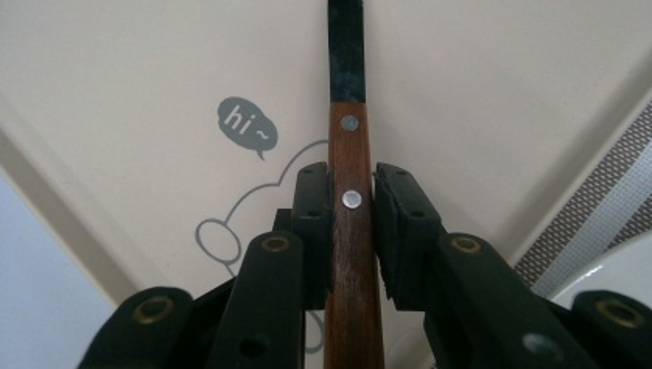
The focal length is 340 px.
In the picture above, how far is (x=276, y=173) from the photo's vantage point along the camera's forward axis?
14.1 cm

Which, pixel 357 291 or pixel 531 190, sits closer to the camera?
pixel 357 291

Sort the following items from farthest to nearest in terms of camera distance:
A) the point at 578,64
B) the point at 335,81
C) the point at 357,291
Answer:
the point at 578,64
the point at 335,81
the point at 357,291

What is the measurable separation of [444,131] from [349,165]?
0.195 ft

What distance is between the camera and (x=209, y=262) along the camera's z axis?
0.136 metres

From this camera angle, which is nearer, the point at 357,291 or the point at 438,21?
the point at 357,291

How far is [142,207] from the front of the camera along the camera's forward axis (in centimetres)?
14.3

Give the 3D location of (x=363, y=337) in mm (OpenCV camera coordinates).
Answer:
(9, 37, 82)

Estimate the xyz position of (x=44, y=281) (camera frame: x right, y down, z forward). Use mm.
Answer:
(-119, 41, 142)

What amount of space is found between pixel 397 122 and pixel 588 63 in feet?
0.270

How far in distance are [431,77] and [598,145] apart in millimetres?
67

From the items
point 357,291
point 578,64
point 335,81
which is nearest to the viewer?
point 357,291

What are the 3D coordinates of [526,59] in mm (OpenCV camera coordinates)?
(84, -52, 141)

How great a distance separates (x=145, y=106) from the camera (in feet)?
0.499

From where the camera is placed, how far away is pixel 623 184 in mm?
131

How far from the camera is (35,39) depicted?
6.49 inches

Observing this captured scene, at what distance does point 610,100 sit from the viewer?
0.133 m

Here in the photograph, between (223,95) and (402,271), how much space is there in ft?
0.371

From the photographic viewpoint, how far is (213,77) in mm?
153

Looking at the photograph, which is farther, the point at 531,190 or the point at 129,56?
the point at 129,56

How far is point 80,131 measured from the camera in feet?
0.500

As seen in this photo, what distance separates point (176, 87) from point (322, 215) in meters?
0.113

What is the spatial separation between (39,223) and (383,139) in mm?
154
